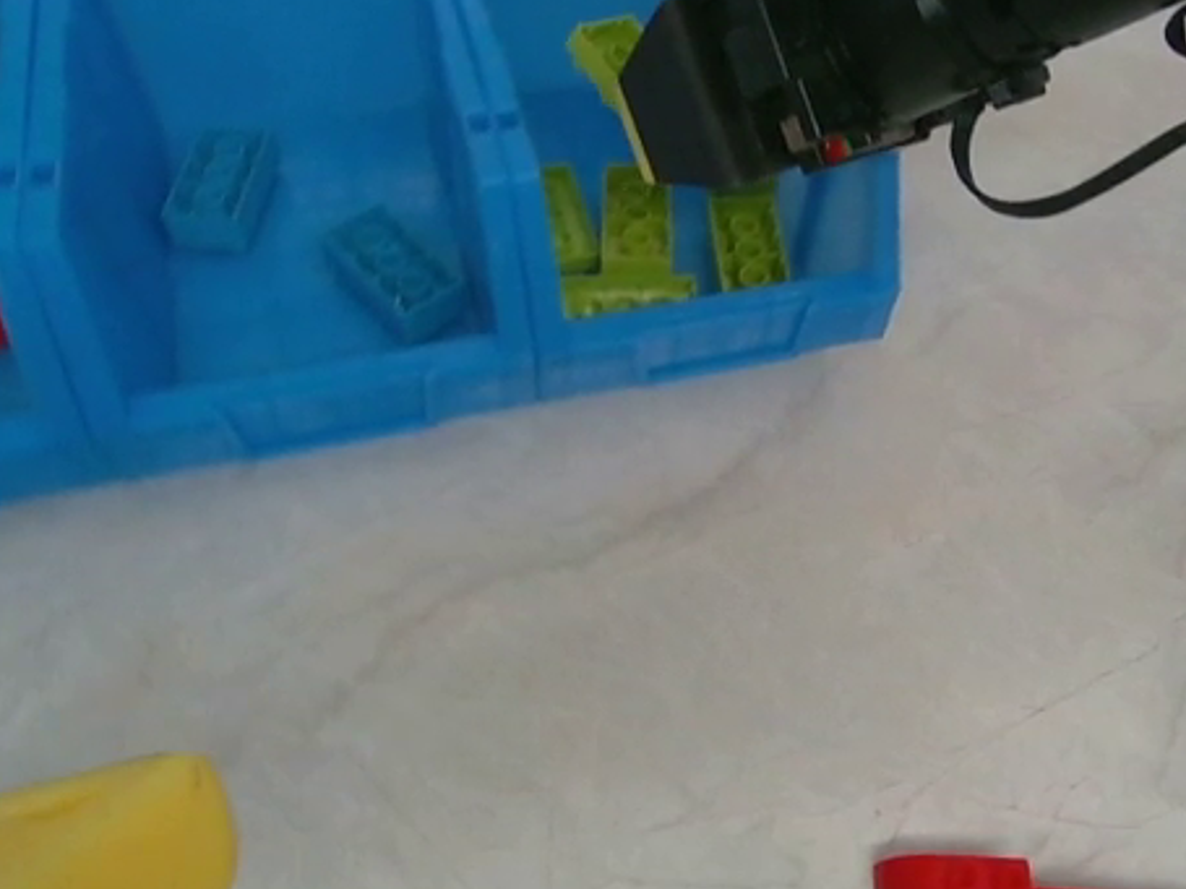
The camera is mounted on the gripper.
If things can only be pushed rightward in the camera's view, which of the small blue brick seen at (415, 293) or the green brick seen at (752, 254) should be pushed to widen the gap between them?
the green brick
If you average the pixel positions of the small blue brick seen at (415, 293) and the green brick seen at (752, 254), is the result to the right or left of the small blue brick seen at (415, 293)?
right
